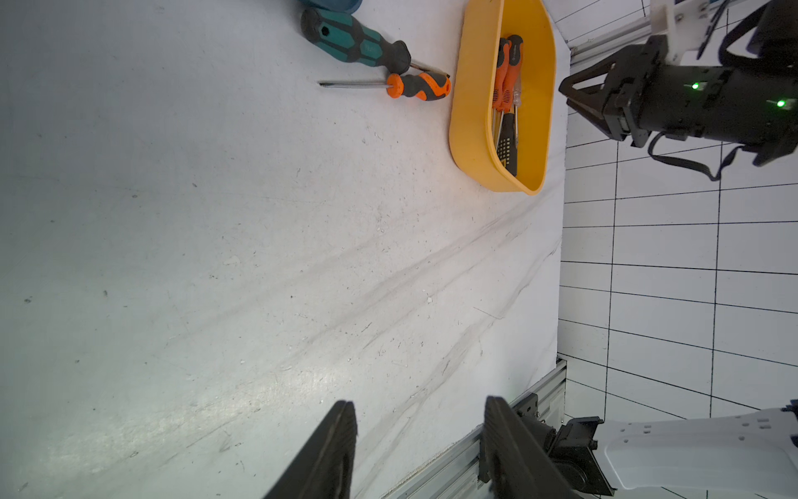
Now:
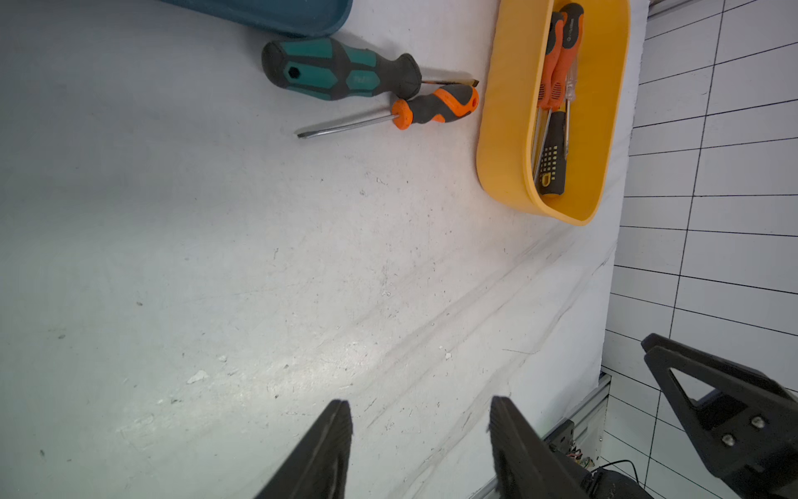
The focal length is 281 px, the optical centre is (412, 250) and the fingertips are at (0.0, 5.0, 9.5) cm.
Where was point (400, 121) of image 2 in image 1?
[393, 90]
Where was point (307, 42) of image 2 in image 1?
[335, 12]
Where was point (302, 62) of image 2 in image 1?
[332, 25]
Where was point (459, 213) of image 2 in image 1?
[437, 177]
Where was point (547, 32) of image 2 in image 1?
[497, 48]
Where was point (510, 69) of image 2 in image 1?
[473, 68]
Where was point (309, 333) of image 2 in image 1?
[320, 247]
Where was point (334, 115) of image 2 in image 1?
[345, 77]
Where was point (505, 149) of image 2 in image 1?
[472, 121]
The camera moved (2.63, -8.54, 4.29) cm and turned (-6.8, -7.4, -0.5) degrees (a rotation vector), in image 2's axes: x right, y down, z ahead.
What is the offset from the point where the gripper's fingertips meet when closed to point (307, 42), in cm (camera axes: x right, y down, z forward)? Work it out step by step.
Same point in image 1: (335, 12)
Lens distortion: small, but non-square pixels can throw off triangulation
Depth ≈ 14.9 cm
Right of the camera ≈ -5.6 cm
Down from the camera ≈ -10.4 cm
From the fingertips = (right, down, depth) − fingertips = (-5.6, -10.4, 14.9) − (0.0, 5.0, 9.5) = (-5.6, -15.4, 5.4) cm
Between the fingers? no
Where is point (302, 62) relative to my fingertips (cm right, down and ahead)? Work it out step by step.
Same point in image 1: (332, 25)
Lens distortion: small, but non-square pixels can throw off triangulation
Depth ≈ 14.7 cm
Right of the camera ≈ -5.8 cm
Down from the camera ≈ -9.2 cm
From the fingertips = (right, down, depth) − fingertips = (-5.8, -9.2, 14.7) − (0.0, 5.0, 9.5) = (-5.8, -14.2, 5.2) cm
Between the fingers? no
